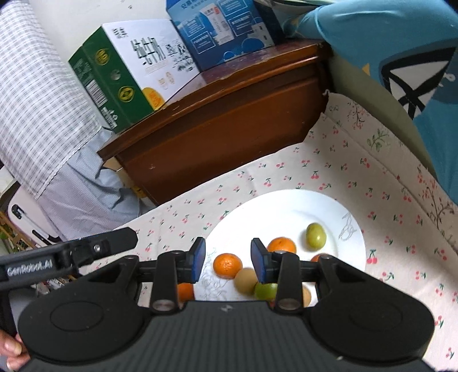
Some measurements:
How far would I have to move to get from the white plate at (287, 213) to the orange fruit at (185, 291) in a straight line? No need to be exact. Approximately 6 inches.
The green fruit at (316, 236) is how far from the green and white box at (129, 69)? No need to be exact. Around 14 inches, point to point.
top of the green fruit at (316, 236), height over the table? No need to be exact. Its top is 1 inch up.
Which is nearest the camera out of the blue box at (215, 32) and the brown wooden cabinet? The brown wooden cabinet is closer to the camera.
